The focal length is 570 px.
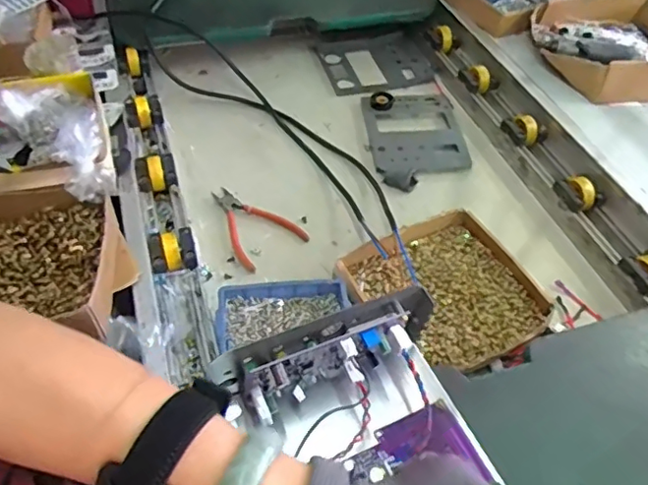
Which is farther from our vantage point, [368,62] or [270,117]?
[368,62]

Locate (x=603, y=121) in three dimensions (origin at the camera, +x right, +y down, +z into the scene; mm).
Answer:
(418, -181, 852)

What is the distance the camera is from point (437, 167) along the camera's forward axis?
900 mm

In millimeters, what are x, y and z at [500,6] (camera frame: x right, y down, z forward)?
(318, -426, 1029)

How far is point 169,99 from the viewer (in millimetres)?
969

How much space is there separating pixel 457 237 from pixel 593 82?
35.6 cm

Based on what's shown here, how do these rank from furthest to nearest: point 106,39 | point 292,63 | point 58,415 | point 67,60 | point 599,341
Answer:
point 292,63 → point 106,39 → point 67,60 → point 599,341 → point 58,415

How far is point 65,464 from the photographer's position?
10.12 inches

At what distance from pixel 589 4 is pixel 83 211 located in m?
0.923

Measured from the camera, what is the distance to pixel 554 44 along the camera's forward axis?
926mm

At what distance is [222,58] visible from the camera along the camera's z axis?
3.355 feet

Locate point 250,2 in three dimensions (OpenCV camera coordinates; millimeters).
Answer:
(-143, -467, 1114)

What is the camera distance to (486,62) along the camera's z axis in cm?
100.9

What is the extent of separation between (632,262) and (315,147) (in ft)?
1.612

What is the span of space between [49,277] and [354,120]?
0.556 meters

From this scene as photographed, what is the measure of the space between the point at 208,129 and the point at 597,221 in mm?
607

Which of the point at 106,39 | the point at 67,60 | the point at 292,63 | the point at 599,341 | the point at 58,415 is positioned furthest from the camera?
the point at 292,63

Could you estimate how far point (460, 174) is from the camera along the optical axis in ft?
2.945

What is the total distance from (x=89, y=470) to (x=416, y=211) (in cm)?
63.4

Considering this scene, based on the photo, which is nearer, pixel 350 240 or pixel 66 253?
pixel 66 253

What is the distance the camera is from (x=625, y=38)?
38.62 inches

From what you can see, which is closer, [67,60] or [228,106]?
[67,60]

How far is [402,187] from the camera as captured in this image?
85.8 centimetres
